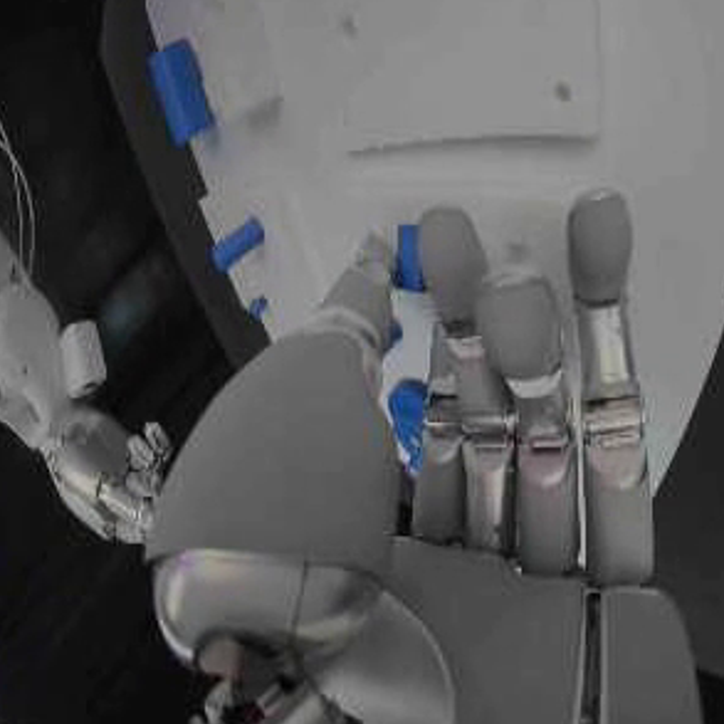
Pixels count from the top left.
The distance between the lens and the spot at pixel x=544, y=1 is 6.1 cm.
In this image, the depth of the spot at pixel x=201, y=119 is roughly 20.8 cm.
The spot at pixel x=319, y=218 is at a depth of 19.0 cm.
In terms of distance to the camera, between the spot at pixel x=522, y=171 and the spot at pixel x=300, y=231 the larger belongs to the spot at pixel x=300, y=231.
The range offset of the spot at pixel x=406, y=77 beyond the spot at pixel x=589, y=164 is 2.3 cm.
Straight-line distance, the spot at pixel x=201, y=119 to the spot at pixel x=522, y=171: 22.6 cm.
